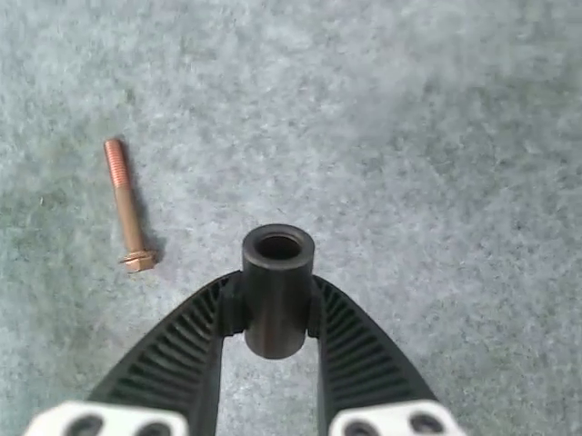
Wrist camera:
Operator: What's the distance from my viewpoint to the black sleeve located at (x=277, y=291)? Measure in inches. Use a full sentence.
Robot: The camera sees the black sleeve located at (x=277, y=291) at a depth of 4.4 in.
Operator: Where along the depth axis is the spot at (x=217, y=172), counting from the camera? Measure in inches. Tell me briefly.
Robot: The depth of the spot at (x=217, y=172) is 8.9 in.
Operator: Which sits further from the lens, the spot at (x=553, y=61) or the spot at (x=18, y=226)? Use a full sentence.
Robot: Depth comparison of the spot at (x=18, y=226) and the spot at (x=553, y=61): the farther is the spot at (x=18, y=226).
